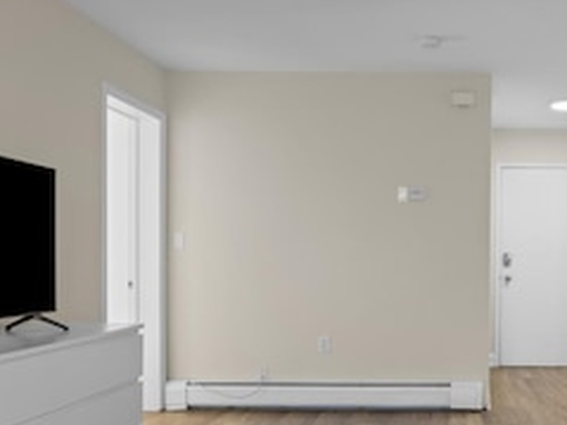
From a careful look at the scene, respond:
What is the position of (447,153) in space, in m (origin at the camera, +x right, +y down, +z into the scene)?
(1.15, -0.42, 5.84)

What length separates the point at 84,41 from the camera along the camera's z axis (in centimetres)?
492

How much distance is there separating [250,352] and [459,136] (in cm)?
212

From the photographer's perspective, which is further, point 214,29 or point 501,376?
point 501,376

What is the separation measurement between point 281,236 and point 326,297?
0.54m

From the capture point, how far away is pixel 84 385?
139 inches

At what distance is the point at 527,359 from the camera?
26.4 feet

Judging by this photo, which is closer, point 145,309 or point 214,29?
point 214,29

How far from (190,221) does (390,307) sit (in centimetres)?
152

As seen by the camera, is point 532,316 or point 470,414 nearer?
point 470,414

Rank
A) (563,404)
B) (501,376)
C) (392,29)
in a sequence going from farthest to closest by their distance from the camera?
1. (501,376)
2. (563,404)
3. (392,29)

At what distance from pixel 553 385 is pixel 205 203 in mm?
3253

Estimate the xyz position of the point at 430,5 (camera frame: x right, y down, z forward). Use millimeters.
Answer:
(752, -1049, 4293)

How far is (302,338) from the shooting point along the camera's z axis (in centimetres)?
600

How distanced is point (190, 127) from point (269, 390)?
6.33 ft

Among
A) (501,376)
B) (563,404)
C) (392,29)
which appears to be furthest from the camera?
(501,376)

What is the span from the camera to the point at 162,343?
6067 millimetres

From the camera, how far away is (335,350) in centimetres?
595

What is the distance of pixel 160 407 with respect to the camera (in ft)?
19.9

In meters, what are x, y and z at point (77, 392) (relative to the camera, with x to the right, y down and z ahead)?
(-0.78, 0.71, 3.47)

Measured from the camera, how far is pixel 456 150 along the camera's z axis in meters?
5.82

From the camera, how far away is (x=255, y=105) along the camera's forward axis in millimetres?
6148

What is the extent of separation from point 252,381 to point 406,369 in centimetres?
109
